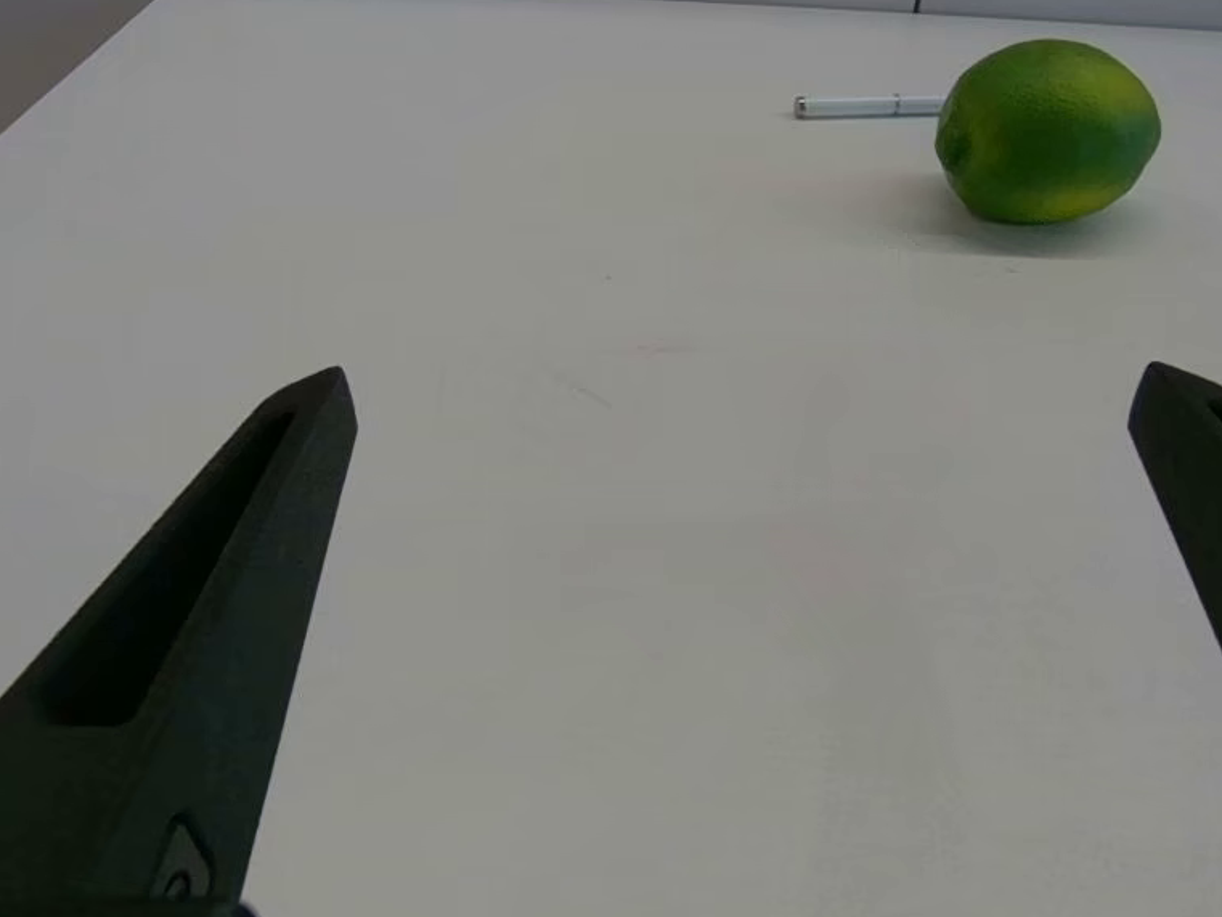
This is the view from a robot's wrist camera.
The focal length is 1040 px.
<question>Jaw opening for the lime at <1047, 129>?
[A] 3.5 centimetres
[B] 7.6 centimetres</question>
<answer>[B]</answer>
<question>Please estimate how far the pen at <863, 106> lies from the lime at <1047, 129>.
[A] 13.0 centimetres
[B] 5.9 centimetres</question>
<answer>[A]</answer>
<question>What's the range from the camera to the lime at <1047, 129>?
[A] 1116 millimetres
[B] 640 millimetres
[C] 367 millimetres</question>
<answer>[C]</answer>
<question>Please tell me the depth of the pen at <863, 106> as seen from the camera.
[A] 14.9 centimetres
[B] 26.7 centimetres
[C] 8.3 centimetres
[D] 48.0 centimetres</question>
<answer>[D]</answer>
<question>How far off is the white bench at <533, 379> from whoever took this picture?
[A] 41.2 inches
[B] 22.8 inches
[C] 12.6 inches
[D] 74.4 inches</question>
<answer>[C]</answer>
